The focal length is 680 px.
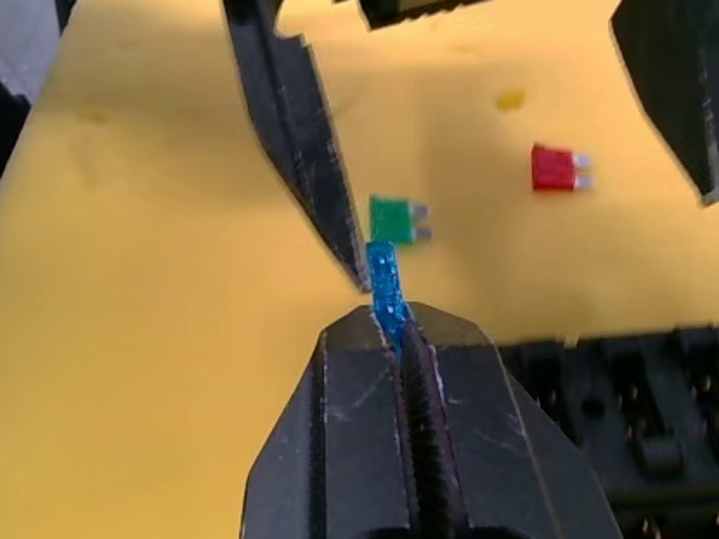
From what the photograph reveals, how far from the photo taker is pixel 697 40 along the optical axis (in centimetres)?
14.0

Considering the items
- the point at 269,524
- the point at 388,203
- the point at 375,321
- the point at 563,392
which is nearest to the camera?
the point at 269,524

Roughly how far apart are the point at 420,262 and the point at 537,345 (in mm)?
53

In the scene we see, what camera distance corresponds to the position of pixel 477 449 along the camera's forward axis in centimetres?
6.6

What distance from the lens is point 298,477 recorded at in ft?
0.213

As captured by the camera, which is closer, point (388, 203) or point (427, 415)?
point (427, 415)

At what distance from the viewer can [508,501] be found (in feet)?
0.202

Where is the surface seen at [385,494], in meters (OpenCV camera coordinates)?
(0.002, 0.021, 0.062)

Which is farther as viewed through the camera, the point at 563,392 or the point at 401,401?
the point at 563,392

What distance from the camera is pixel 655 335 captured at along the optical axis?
16.7 cm

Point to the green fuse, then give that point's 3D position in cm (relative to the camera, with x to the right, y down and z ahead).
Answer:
[392, 220], at (1.0, -1.5, 21.5)

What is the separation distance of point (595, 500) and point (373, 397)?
0.077 feet

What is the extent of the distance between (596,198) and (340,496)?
0.187 meters

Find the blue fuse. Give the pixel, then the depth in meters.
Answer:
(385, 293), 0.100 meters

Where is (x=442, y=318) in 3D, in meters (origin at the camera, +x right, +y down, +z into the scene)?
(0.011, 0.007, 0.092)

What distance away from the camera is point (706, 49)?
140 mm

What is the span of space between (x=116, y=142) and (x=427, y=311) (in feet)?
0.644

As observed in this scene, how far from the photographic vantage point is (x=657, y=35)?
6.04 inches

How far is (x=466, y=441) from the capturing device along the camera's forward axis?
6.7cm
